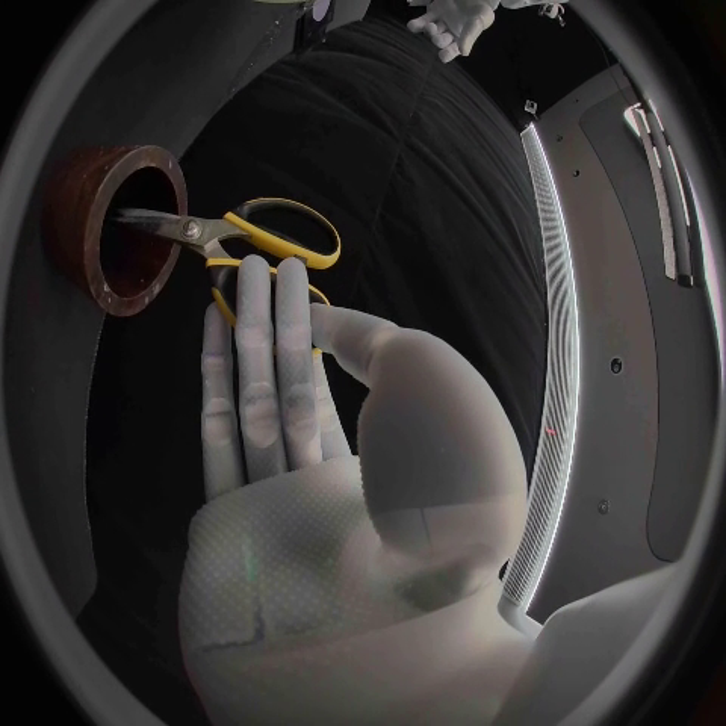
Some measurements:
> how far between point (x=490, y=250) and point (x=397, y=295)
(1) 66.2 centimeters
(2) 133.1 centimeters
(1) 66.2 centimeters
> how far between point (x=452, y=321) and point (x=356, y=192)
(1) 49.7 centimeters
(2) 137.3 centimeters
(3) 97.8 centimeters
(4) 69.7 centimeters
(1) 49.7 centimeters
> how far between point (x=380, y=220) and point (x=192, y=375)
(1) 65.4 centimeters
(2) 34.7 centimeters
(1) 65.4 centimeters
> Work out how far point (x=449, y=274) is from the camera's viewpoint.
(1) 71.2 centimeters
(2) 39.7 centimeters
(1) 71.2 centimeters
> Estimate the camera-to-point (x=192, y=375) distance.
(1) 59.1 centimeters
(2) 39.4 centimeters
(2) 39.4 centimeters
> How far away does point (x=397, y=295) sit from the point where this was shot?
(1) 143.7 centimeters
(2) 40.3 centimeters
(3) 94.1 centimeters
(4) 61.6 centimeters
(4) 61.6 centimeters
